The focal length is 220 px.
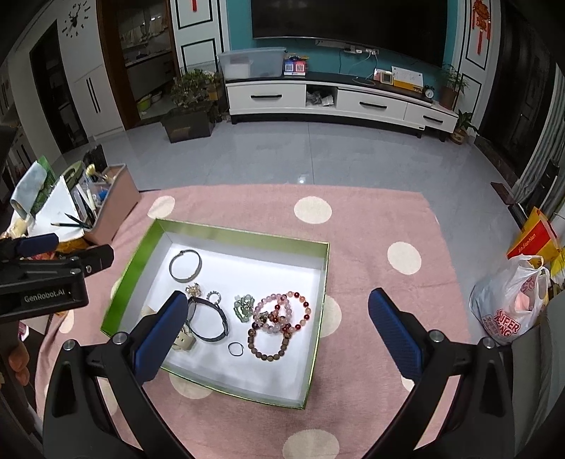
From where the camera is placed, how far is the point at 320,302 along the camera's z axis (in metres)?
0.25

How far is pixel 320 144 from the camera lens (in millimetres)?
1404

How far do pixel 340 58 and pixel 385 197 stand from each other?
1.67 metres

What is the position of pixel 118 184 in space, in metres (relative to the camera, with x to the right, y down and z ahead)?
(-0.352, -0.098, 0.373)

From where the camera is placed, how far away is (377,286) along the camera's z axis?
309 millimetres

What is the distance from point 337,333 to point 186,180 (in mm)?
1209

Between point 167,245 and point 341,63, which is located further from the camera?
point 341,63

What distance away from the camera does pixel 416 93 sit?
1.32 m

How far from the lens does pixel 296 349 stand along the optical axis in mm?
256

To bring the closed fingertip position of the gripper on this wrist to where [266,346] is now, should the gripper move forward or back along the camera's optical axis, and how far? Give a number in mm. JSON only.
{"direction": "forward", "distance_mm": 130}

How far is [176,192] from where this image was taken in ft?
1.48

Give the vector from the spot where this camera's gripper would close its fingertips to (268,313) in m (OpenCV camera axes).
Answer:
(-0.016, 0.081, 0.161)

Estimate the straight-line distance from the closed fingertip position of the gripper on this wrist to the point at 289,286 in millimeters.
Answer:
193

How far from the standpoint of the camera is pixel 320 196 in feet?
1.42

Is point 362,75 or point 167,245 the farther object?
point 362,75

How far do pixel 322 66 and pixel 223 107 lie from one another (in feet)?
3.03

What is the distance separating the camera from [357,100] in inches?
54.15

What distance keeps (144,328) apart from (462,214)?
151.8cm

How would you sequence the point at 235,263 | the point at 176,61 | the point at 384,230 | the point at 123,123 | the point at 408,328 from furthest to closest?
the point at 123,123, the point at 176,61, the point at 384,230, the point at 235,263, the point at 408,328

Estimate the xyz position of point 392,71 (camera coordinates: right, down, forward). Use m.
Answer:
(0.986, -1.375, 1.321)

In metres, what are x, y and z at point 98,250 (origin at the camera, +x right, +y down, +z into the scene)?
(-0.133, 0.016, 0.119)

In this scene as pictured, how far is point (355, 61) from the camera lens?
1346 mm

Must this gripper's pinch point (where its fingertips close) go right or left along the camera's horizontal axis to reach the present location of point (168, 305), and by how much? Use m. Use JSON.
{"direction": "left", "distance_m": 0.053}

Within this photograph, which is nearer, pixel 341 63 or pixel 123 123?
pixel 341 63

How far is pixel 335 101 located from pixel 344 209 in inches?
56.07

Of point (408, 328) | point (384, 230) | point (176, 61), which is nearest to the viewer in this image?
point (408, 328)

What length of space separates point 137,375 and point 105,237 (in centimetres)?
44.5
